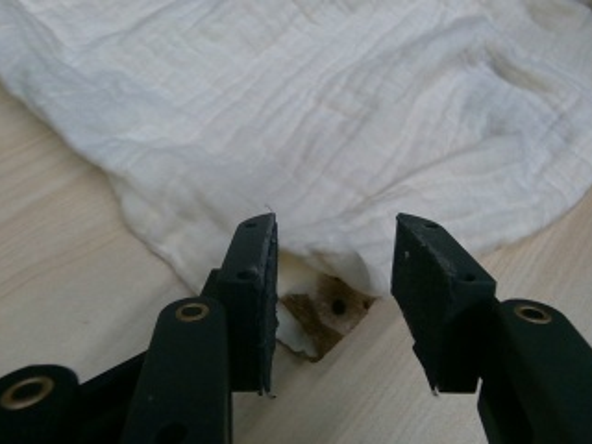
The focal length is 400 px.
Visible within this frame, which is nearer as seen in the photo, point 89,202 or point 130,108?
point 89,202

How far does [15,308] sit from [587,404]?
0.497 ft

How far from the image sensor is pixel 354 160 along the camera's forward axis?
0.175m

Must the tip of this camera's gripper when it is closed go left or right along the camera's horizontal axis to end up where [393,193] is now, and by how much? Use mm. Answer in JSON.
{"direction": "right", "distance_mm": 30}

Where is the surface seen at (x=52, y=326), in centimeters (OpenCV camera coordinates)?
(-7.8, 3.4, 12.9)

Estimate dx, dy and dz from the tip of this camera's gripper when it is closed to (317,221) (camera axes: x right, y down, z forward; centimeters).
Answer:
(-0.3, -0.8, 4.5)

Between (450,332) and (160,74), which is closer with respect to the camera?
(450,332)

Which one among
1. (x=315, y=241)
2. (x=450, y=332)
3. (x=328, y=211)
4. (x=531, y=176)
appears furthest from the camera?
(x=531, y=176)

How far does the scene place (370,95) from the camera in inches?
7.68

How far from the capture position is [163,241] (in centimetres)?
14.7

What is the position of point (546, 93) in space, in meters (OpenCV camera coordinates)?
(0.134, -0.069, 0.211)

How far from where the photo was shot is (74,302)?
134 mm

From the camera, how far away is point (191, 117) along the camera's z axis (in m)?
0.176

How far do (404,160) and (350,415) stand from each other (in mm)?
107

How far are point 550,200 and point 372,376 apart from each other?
11.5 cm

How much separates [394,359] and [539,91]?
169 mm

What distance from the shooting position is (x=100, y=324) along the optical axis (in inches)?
5.17

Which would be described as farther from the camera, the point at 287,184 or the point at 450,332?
the point at 287,184

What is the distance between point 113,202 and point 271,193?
6.0cm

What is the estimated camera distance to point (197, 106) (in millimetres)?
179

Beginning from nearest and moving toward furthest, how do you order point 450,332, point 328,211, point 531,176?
point 450,332 < point 328,211 < point 531,176

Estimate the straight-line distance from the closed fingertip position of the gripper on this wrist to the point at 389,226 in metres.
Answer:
0.053

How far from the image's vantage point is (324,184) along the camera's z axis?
16.7 cm

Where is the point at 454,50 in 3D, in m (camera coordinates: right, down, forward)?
(0.087, -0.094, 0.219)

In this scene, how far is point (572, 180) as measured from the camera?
18.4cm

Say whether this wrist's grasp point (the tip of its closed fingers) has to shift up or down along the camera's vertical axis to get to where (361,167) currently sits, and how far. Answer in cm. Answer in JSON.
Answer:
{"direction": "up", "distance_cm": 3.1}

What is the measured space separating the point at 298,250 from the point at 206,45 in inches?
4.95
